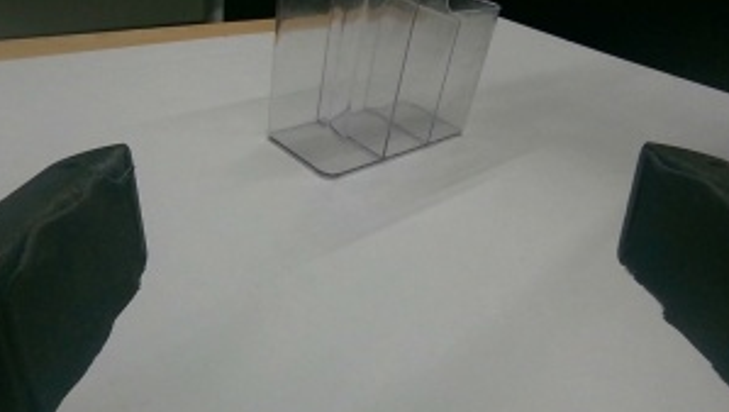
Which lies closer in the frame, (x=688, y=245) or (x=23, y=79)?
(x=688, y=245)

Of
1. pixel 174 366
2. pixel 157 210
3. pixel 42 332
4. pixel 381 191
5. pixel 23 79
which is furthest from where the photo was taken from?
pixel 23 79

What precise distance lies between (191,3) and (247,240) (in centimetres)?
169.0

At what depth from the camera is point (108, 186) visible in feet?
0.26

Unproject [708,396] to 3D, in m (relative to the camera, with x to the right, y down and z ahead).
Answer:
(0.128, 0.071, 0.203)

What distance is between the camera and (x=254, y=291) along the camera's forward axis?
20.8 cm

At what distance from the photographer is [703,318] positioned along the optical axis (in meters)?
0.08

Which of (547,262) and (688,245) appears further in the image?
(547,262)

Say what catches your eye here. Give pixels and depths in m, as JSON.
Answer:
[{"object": "box", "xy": [381, 62], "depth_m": 0.267}]

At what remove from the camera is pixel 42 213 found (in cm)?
6.7

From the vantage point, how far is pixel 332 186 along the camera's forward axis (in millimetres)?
282

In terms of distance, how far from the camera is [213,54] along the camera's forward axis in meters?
0.42

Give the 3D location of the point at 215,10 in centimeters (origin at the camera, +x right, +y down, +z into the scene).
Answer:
(-49.5, -64.9, 172.0)

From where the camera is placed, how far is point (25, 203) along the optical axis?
7.0 cm

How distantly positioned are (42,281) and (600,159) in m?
0.37

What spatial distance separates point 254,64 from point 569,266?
11.06 inches

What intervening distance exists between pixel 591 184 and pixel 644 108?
0.20m

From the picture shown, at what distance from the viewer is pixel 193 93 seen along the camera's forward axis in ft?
1.15
